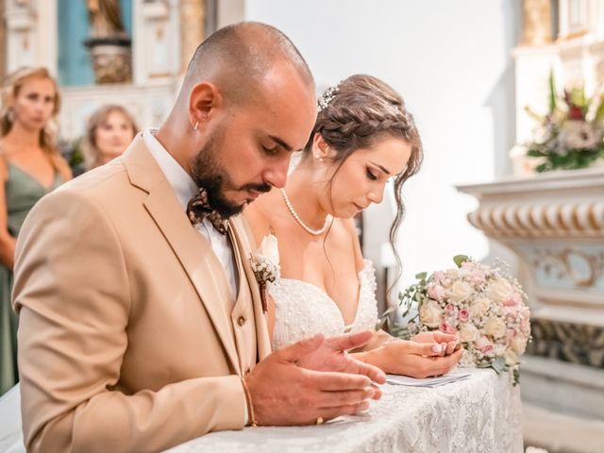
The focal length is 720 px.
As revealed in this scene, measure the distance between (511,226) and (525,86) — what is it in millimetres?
1200

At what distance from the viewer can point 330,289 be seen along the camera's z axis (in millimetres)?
2547

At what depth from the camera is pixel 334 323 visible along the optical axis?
2402 mm

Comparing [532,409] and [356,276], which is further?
[532,409]

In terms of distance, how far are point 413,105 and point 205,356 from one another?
173 inches

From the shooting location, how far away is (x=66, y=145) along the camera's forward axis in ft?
22.9

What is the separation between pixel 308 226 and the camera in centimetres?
256

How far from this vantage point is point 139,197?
56.6 inches

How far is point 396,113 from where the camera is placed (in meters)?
2.36

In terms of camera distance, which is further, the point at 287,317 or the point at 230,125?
the point at 287,317

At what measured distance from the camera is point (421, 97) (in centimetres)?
548

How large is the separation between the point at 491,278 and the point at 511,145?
3.20 metres

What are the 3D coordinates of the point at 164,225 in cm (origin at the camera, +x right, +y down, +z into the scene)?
(-27, 0, 145)

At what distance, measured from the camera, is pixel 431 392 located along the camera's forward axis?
1.79 metres

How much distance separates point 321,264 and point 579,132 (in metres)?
2.46

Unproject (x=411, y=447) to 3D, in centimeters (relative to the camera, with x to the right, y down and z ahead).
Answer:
(23, 47, 154)

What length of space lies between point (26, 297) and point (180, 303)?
28 centimetres

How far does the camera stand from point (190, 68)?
5.20 feet

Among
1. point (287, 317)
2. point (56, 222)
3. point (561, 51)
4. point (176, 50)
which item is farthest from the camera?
point (176, 50)

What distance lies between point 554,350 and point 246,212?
3.16m

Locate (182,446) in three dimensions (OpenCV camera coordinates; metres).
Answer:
(-0.21, 0.39, 1.27)

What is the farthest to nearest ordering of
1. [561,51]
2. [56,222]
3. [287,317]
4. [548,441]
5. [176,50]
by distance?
[176,50]
[561,51]
[548,441]
[287,317]
[56,222]

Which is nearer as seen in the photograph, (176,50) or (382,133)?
(382,133)
